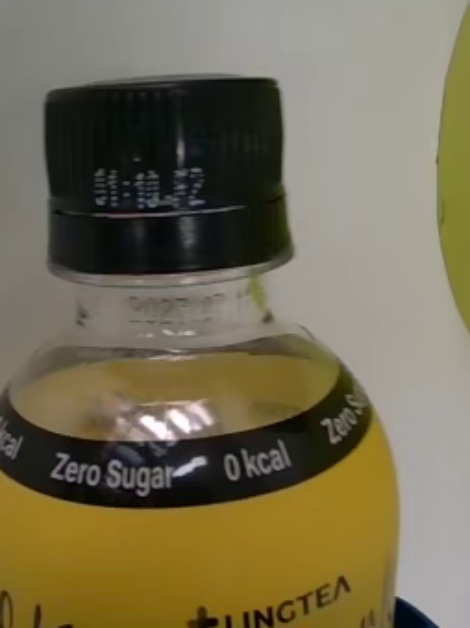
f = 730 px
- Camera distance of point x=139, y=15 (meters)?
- 0.143 meters
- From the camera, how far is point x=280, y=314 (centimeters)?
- 18.0 centimeters
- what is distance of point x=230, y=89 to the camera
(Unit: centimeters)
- 9.2 centimeters
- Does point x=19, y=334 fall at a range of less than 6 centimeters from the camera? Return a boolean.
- false
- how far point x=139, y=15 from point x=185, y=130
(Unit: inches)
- 2.6 inches
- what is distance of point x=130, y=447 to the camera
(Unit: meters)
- 0.092 meters
